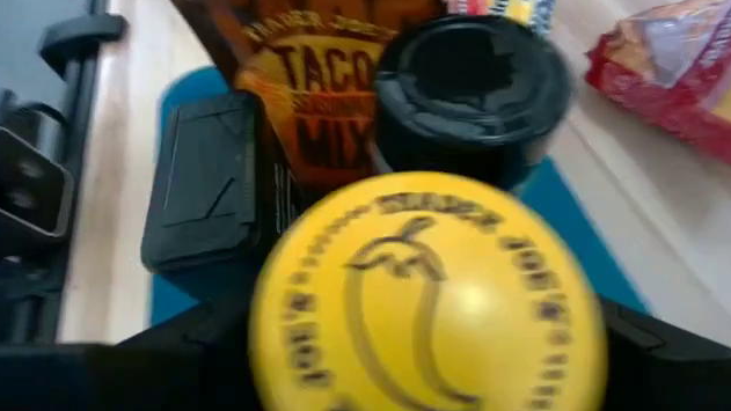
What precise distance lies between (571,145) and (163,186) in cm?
19.6

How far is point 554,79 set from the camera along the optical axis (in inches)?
3.13

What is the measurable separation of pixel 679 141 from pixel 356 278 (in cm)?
22.5

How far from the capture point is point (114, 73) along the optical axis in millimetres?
262

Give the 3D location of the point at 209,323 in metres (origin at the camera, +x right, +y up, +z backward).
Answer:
(-0.027, -0.021, -0.065)

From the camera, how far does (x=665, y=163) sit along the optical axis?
0.192 m

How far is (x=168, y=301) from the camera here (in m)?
0.170

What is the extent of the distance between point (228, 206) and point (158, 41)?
9.80 inches

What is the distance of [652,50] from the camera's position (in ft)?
0.607

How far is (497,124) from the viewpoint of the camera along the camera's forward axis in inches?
2.93

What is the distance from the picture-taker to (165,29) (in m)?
0.286

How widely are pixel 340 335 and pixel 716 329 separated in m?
0.176

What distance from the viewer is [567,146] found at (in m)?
0.203

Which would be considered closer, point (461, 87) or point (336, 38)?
point (461, 87)

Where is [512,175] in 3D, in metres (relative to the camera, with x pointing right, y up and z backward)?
(0.032, 0.006, -0.081)

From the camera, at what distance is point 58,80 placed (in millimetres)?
267

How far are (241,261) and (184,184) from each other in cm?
2.8

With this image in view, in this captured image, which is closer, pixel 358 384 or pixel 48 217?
pixel 358 384

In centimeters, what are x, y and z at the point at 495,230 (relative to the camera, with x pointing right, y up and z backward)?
(2.0, -0.4, -5.9)

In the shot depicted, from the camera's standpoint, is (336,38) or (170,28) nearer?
(336,38)

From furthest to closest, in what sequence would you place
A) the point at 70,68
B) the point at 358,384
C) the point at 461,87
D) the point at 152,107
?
the point at 70,68, the point at 152,107, the point at 461,87, the point at 358,384

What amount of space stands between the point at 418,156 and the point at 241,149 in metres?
0.054

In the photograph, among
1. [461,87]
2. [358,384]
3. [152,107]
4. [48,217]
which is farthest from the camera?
[152,107]
